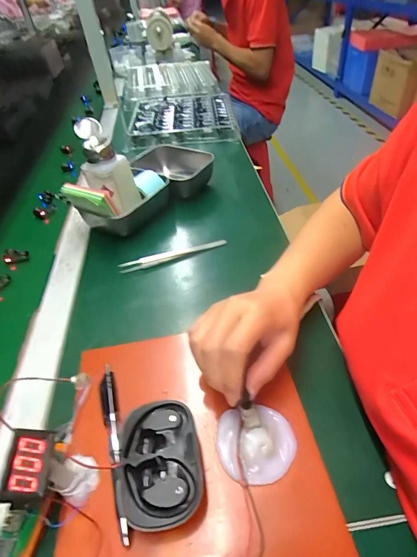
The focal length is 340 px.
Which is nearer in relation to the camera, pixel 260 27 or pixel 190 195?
pixel 190 195

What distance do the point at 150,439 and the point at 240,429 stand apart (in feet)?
0.24

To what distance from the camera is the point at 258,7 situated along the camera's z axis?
125.1 cm

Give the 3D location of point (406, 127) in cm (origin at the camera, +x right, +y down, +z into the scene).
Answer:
(16.6, -12.6, 28.4)

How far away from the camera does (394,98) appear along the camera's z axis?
6.668 feet

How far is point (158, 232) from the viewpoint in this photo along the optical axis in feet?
1.75

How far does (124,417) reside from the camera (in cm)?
29.3

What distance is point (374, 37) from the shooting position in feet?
7.08

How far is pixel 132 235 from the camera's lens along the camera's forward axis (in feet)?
1.69

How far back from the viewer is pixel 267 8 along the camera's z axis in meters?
1.26

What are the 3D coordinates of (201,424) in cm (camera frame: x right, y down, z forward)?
(-0.6, 12.6, 28.9)

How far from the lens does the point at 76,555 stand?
229mm

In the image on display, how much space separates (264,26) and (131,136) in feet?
2.94

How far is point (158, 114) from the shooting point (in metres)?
0.83

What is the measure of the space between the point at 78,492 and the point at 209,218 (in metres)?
0.41

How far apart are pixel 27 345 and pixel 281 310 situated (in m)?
0.30

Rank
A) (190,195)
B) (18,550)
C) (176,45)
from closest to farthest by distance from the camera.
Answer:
(18,550), (190,195), (176,45)

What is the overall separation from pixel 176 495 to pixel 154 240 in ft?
1.21

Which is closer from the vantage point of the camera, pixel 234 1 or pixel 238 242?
pixel 238 242

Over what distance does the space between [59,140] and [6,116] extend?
9.93 inches

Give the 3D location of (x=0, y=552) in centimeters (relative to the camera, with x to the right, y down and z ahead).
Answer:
(-14.4, 19.0, 23.1)

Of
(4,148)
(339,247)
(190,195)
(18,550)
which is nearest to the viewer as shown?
(18,550)

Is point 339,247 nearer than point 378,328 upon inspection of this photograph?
No
